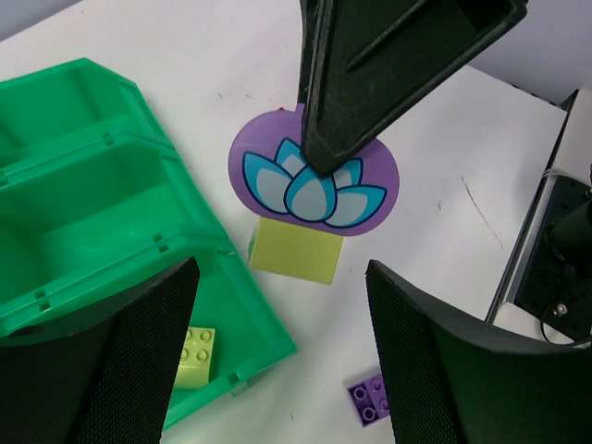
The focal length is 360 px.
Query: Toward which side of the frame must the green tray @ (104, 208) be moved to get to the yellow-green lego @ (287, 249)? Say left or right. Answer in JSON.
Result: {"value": "right"}
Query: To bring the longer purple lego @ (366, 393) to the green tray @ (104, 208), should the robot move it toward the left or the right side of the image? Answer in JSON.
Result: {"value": "left"}
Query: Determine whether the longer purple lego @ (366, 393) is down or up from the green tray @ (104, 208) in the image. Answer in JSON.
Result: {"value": "down"}
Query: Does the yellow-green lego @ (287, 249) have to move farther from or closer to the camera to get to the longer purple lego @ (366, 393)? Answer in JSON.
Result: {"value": "farther"}
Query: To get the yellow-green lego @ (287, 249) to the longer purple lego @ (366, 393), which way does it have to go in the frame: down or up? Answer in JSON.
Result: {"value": "down"}
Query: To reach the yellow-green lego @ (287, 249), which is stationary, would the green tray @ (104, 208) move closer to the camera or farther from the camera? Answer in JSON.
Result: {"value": "closer"}
